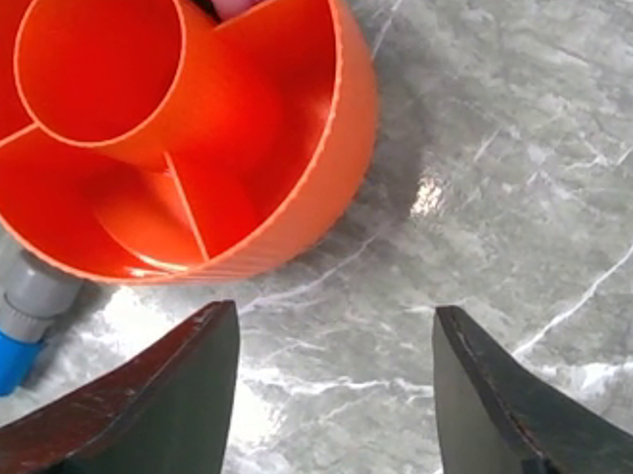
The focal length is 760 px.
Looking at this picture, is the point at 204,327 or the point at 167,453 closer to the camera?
the point at 167,453

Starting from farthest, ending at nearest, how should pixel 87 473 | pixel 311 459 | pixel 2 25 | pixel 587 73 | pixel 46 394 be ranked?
pixel 46 394, pixel 311 459, pixel 587 73, pixel 2 25, pixel 87 473

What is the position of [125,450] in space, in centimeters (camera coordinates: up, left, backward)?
(-2.4, 2.1, -8.5)

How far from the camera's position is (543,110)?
12.58 inches

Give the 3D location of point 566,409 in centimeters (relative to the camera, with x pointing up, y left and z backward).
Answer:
(-2.1, -3.1, -9.1)

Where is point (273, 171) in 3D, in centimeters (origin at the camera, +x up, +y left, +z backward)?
(2.7, 1.7, -31.2)

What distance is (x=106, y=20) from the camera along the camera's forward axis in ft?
0.875

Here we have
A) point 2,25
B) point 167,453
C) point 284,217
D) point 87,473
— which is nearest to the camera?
point 87,473

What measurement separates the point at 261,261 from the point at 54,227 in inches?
3.27

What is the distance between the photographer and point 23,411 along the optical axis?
0.379 metres

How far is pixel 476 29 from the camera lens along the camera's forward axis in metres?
0.330

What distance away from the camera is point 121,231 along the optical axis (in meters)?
0.330

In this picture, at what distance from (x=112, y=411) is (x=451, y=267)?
0.247m

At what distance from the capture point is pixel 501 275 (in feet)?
1.048

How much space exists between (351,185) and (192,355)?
181mm

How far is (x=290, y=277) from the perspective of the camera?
0.346 metres

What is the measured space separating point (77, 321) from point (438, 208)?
183 millimetres

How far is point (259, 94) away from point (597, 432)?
223 mm

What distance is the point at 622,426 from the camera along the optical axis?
0.302 metres

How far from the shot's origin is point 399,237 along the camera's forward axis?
333mm

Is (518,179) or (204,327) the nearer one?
(204,327)

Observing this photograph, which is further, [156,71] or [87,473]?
[156,71]
